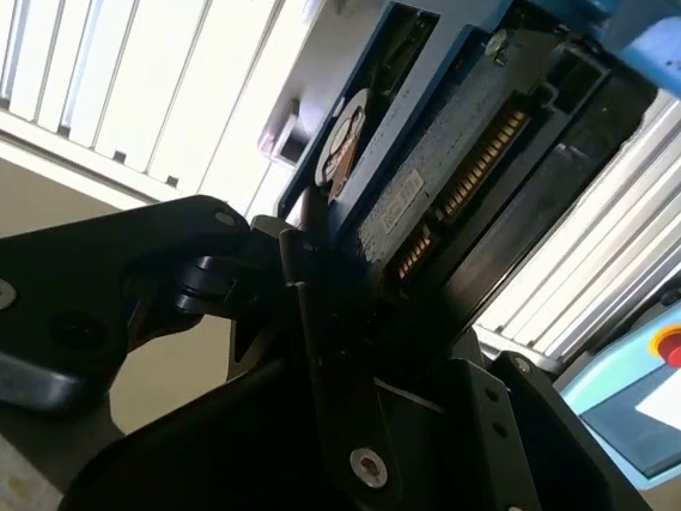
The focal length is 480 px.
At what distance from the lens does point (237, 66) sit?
0.315 meters

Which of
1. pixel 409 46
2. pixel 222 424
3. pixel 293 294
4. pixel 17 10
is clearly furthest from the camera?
pixel 17 10

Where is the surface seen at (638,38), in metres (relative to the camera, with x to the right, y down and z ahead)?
(0.048, -0.035, 0.076)

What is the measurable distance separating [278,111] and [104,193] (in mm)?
147

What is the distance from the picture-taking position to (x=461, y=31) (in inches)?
4.42

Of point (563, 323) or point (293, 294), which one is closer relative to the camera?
point (293, 294)

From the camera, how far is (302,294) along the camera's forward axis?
0.314ft

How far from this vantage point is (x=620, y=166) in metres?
0.363

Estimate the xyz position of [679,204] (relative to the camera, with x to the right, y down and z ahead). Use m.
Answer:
(0.273, -0.041, 0.381)

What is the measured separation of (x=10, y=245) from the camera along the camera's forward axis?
0.075 meters

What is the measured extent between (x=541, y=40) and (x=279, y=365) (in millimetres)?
79

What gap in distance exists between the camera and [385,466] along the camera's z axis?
68 millimetres

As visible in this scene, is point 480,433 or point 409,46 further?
point 409,46

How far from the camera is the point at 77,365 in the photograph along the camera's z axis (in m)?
0.064

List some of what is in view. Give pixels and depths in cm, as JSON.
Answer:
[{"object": "disk", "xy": [457, 154], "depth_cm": 10.1}, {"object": "blue bracket", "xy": [662, 40], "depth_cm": 7.6}]

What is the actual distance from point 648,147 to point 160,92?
35.7 cm

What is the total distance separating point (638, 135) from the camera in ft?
1.147
